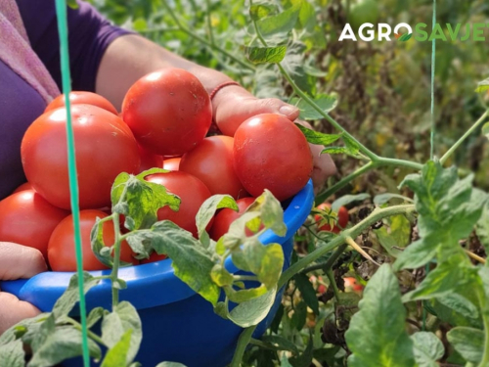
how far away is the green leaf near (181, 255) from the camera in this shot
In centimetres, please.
66.9 cm.
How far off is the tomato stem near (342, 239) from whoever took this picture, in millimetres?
784 mm.
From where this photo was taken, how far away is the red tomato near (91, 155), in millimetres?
771 mm.
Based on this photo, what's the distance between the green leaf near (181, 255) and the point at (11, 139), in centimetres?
29.0 cm.
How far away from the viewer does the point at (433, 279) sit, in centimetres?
63.2 cm.
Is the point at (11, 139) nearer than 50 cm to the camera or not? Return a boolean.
False
